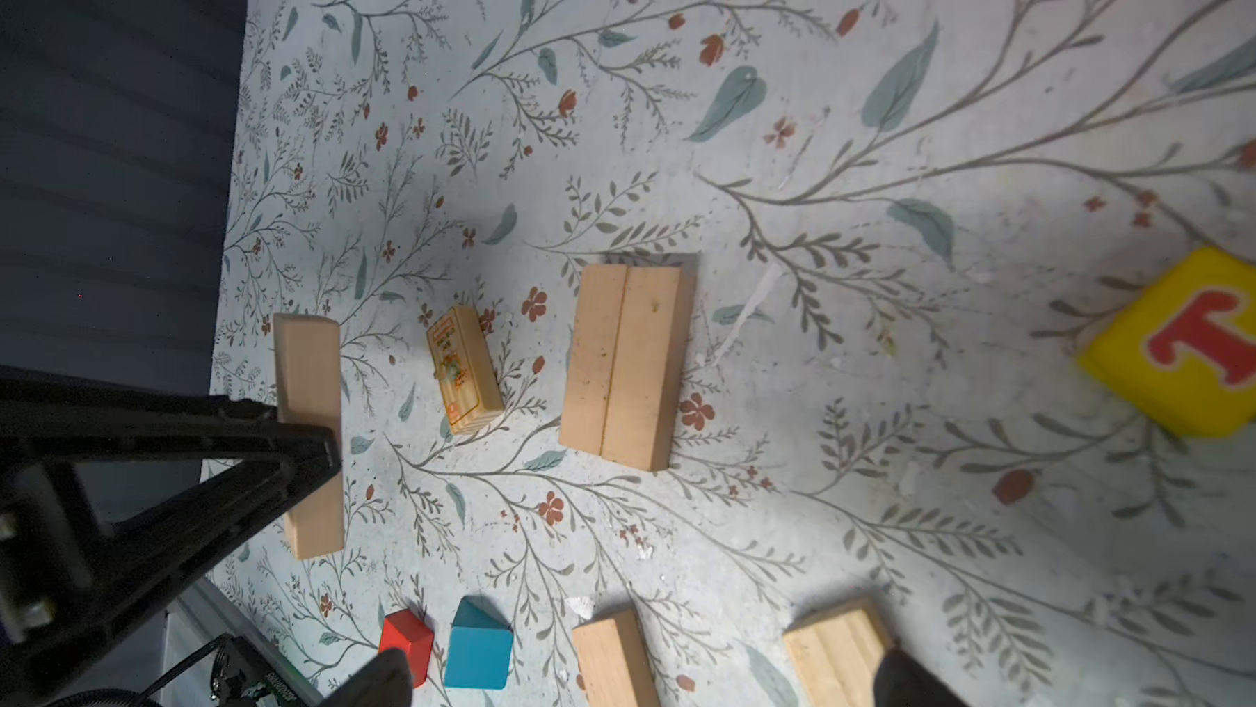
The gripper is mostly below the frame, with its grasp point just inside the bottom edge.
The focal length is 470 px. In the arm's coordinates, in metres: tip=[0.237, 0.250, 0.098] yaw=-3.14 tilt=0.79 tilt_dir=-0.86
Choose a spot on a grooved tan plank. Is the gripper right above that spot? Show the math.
Grooved tan plank: at (605, 276)
Where the gripper would land: (774, 578)
Offset right in the image ≈ -0.061 m
Offset up in the image ≈ 0.111 m
Image right, in the arm's axes = (cos(yaw), sin(yaw)) = (cos(-3.14), sin(-3.14)) = (-1.000, -0.002)
Image up, in the arm's axes = (-sin(yaw), cos(yaw)) = (0.002, -1.000)
Move = offset right × image right + offset up × image up = -0.061 × (-1.000, -0.002) + 0.111 × (0.002, -1.000) = (0.061, -0.111) m
Target = tip + move = (0.237, 0.250) + (0.061, -0.111) = (0.298, 0.139) m
Distance to move = √(0.061² + (-0.111)²) = 0.127 m
Lined up (within 0.02 m)? 0.127 ≥ 0.02, so no
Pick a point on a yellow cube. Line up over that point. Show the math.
Yellow cube: at (1161, 363)
Where the gripper would land: (774, 578)
Offset right in the image ≈ 0.097 m
Offset up in the image ≈ 0.060 m
Image right, in the arm's axes = (cos(yaw), sin(yaw)) = (cos(-3.14), sin(-3.14)) = (-1.000, -0.002)
Image up, in the arm's axes = (-sin(yaw), cos(yaw)) = (0.002, -1.000)
Move = offset right × image right + offset up × image up = 0.097 × (-1.000, -0.002) + 0.060 × (0.002, -1.000) = (-0.097, -0.060) m
Target = tip + move = (0.237, 0.250) + (-0.097, -0.060) = (0.140, 0.190) m
Distance to move = √((-0.097)² + (-0.060)²) = 0.114 m
Already lined up (within 0.02 m)? 0.114 ≥ 0.02, so no
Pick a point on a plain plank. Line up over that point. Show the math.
Plain plank: at (661, 291)
Where the gripper would land: (774, 578)
Offset right in the image ≈ -0.035 m
Offset up in the image ≈ 0.101 m
Image right, in the arm's axes = (cos(yaw), sin(yaw)) = (cos(-3.14), sin(-3.14)) = (-1.000, -0.002)
Image up, in the arm's axes = (-sin(yaw), cos(yaw)) = (0.002, -1.000)
Move = offset right × image right + offset up × image up = -0.035 × (-1.000, -0.002) + 0.101 × (0.002, -1.000) = (0.035, -0.101) m
Target = tip + move = (0.237, 0.250) + (0.035, -0.101) = (0.272, 0.149) m
Distance to move = √(0.035² + (-0.101)²) = 0.107 m
Already lined up (within 0.02 m)? 0.107 ≥ 0.02, so no
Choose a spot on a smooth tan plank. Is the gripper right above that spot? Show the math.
Smooth tan plank: at (609, 645)
Where the gripper would land: (774, 578)
Offset right in the image ≈ -0.063 m
Offset up in the image ≈ -0.030 m
Image right, in the arm's axes = (cos(yaw), sin(yaw)) = (cos(-3.14), sin(-3.14)) = (-1.000, -0.002)
Image up, in the arm's axes = (-sin(yaw), cos(yaw)) = (0.002, -1.000)
Move = offset right × image right + offset up × image up = -0.063 × (-1.000, -0.002) + (-0.030) × (0.002, -1.000) = (0.063, 0.030) m
Target = tip + move = (0.237, 0.250) + (0.063, 0.030) = (0.300, 0.280) m
Distance to move = √(0.063² + 0.030²) = 0.070 m
Lined up (within 0.02 m)? 0.070 ≥ 0.02, so no
